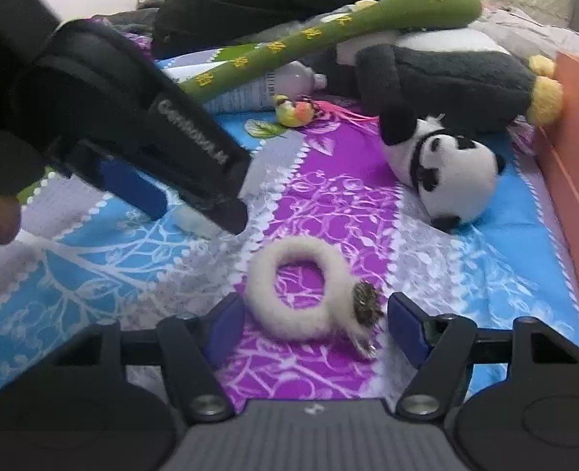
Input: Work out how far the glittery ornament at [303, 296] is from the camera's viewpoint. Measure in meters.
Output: 0.17
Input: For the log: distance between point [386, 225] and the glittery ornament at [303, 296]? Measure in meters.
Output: 0.08
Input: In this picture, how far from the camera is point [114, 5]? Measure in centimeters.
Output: 135
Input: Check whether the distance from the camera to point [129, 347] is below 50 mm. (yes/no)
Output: no
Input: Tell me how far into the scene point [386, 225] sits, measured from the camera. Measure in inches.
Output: 8
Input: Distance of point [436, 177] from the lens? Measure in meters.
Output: 0.20
